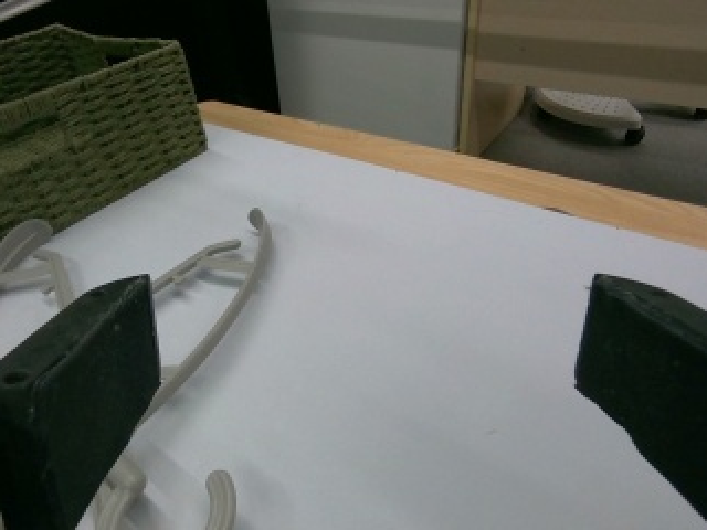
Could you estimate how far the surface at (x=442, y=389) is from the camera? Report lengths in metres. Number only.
0.281

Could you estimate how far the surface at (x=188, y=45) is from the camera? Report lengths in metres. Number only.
1.365

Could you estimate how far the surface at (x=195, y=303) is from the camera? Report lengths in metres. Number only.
0.349

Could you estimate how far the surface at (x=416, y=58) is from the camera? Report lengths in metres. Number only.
1.470

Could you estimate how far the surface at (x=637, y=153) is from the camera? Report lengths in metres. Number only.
1.640

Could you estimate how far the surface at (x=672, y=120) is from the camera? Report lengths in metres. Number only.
1.802

